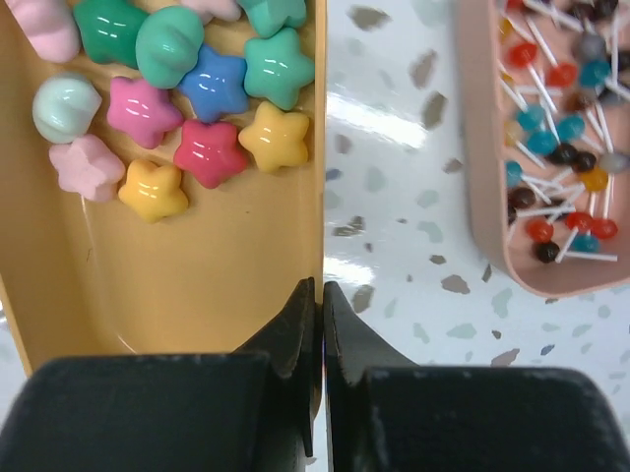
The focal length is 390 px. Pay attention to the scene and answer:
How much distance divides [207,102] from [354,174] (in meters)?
0.117

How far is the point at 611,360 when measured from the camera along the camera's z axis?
28.3 centimetres

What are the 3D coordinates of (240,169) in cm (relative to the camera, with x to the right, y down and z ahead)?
(-2.9, -2.5, 13.5)

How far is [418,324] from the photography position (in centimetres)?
25.7

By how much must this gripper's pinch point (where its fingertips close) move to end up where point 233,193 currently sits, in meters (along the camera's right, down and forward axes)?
(-0.032, -0.036, -0.005)

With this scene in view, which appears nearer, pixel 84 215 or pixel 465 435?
pixel 465 435

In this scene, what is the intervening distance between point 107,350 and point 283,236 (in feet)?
0.304

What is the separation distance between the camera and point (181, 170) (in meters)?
0.140

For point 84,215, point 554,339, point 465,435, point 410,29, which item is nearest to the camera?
point 465,435

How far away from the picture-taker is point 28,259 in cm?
13.1

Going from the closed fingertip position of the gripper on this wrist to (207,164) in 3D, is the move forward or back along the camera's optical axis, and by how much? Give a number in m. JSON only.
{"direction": "back", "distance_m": 0.021}

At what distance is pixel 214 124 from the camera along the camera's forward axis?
0.128 metres

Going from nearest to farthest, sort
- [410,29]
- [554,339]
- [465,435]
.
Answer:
[465,435] < [410,29] < [554,339]

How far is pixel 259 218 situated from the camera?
0.485 ft

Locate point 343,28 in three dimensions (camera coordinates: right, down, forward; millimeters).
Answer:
(11, -112, 201)

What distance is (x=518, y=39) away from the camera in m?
0.203

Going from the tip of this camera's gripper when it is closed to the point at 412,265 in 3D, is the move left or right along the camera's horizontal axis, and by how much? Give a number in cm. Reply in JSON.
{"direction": "right", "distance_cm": 5.8}

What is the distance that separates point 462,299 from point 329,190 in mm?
115

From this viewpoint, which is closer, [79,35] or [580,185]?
[79,35]

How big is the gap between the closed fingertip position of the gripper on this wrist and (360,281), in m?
0.097

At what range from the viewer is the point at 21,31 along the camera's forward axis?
0.121 m

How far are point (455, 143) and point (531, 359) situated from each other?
0.166 meters

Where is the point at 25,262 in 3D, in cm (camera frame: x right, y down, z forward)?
(-10.1, 0.7, 13.0)

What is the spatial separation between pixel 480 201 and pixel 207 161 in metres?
0.152

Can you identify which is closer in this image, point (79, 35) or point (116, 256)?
point (79, 35)

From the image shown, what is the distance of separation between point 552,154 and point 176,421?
0.800ft

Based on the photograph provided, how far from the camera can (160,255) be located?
154 millimetres
